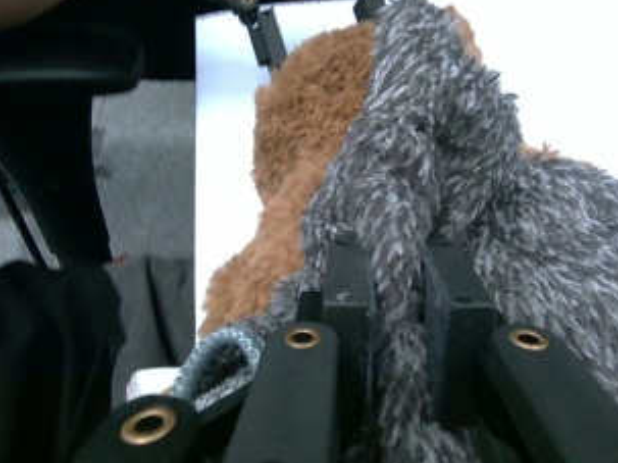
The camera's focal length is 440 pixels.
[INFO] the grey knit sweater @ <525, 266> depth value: 10.0 centimeters.
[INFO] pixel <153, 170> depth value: 133.2 centimeters.
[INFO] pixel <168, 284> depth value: 39.7 centimeters.
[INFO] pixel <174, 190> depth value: 127.7 centimeters.
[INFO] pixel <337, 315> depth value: 7.3 centimeters.
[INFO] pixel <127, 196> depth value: 127.0 centimeters.
